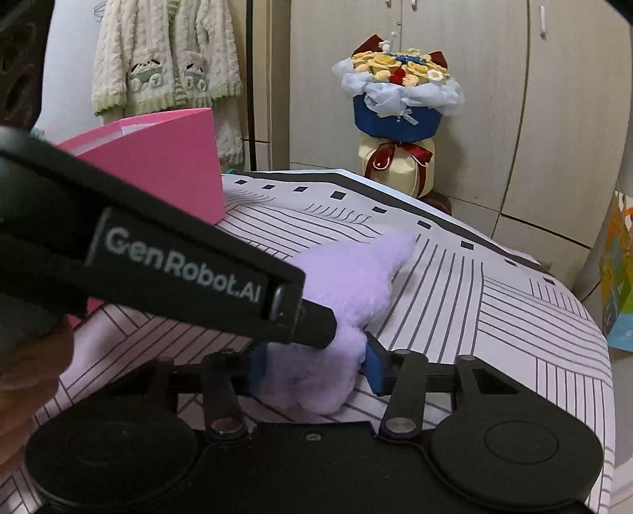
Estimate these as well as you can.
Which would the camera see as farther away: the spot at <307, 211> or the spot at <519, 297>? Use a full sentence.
Between the spot at <307, 211> and the spot at <519, 297>, the greater distance from the camera belongs to the spot at <307, 211>.

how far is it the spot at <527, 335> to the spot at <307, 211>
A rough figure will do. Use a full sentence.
The distance separating the spot at <527, 335> and the spot at <307, 211> is roughly 239 mm.

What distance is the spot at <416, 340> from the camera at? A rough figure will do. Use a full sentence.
The spot at <416, 340> sits 169 mm from the camera.

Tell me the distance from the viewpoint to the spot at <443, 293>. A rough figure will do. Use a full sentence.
From the viewpoint of this photo, the spot at <443, 293> is 207 mm away.

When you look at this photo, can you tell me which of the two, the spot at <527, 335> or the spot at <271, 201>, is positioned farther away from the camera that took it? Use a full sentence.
Of the spot at <527, 335> and the spot at <271, 201>, the one farther from the camera is the spot at <271, 201>.

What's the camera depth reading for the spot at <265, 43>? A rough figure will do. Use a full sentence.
Relative to the camera, the spot at <265, 43> sits at a depth of 841 mm.

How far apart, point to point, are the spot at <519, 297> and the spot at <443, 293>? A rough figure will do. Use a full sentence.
The spot at <443, 293> lies at a distance from the spot at <519, 297> of about 78 mm.

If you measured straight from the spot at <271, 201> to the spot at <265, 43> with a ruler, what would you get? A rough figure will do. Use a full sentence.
The real-world distance between the spot at <271, 201> and the spot at <265, 43> is approximately 943 mm.

